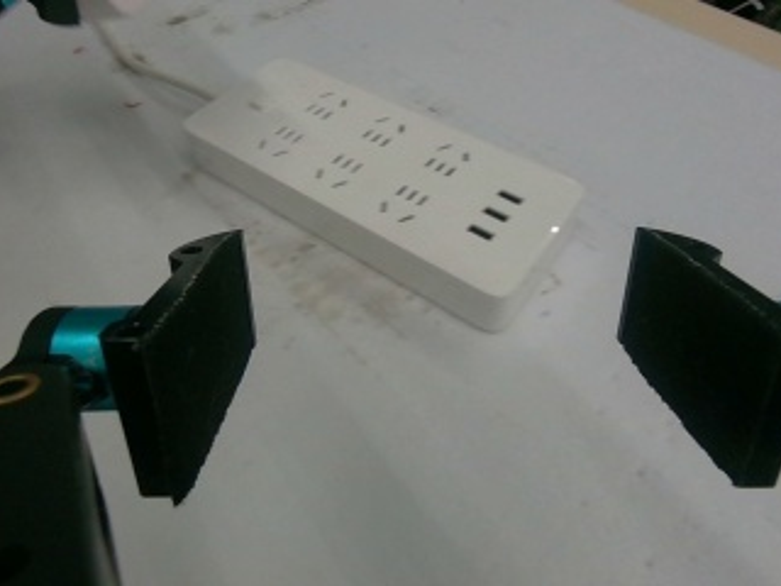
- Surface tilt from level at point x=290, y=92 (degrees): 0
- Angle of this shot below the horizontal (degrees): 54
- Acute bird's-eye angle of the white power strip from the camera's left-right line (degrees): 36
